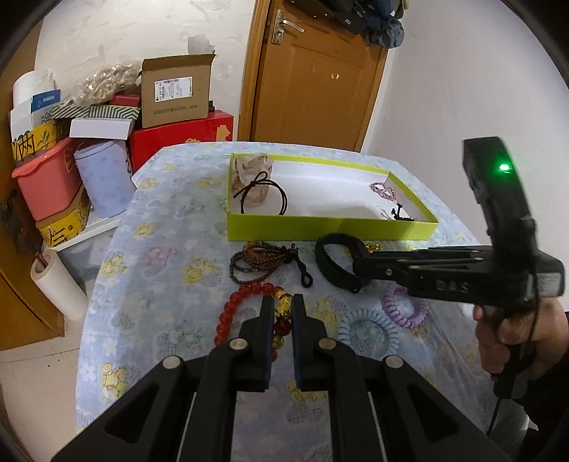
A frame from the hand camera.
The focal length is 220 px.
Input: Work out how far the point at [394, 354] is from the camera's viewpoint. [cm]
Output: Close to 14.0 cm.
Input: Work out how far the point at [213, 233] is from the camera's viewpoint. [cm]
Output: Close to 21.4 cm.
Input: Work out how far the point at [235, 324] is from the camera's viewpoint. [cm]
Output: Close to 15.0 cm.
